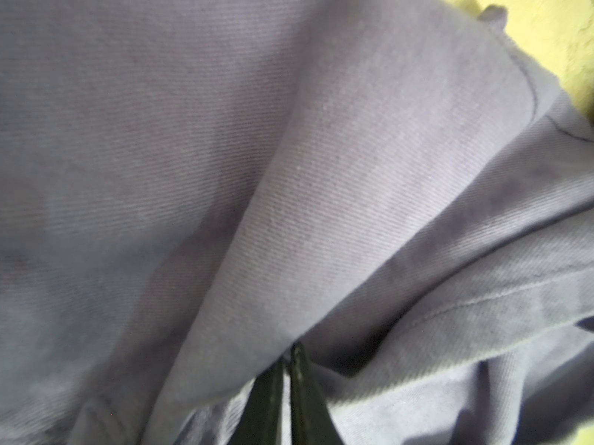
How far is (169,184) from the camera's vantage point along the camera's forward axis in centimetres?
7.7

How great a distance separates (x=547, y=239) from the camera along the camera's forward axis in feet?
0.32

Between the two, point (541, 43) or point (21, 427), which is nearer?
point (21, 427)

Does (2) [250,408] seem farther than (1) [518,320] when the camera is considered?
No

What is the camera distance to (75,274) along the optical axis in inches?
3.06

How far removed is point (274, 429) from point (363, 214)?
0.186 ft

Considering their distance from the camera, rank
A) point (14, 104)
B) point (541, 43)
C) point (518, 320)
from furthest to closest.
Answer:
point (541, 43) > point (518, 320) > point (14, 104)

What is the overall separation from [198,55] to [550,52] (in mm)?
188

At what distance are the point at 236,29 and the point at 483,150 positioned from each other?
88mm

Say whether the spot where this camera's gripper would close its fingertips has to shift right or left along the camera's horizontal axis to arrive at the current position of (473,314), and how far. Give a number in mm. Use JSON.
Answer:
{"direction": "right", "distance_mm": 71}

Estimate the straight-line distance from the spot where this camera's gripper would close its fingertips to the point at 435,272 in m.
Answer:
0.07

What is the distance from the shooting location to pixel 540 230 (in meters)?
0.10

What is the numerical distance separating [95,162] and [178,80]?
0.03 meters

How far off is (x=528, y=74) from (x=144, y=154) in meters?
0.12

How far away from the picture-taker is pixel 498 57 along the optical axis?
79mm

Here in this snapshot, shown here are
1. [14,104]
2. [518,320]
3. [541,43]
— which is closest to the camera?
[14,104]

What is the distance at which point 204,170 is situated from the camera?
8.1 centimetres

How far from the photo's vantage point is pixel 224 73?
0.265ft

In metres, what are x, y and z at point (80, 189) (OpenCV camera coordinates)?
(-0.062, -0.009, 0.068)

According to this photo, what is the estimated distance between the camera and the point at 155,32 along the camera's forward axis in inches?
2.84

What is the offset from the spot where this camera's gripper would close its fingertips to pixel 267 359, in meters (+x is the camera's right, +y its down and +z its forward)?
(-0.005, -0.009, -0.018)

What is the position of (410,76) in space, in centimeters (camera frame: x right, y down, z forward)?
(3.2, -3.9, 7.1)

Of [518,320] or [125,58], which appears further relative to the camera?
[518,320]

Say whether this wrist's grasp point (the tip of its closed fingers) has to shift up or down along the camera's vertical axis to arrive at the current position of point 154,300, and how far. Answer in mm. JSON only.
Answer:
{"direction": "up", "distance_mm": 22}

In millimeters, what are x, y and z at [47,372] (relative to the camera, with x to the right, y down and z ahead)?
(-82, 46, 80)

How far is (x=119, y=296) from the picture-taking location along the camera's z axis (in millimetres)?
85

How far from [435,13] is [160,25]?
0.270 feet
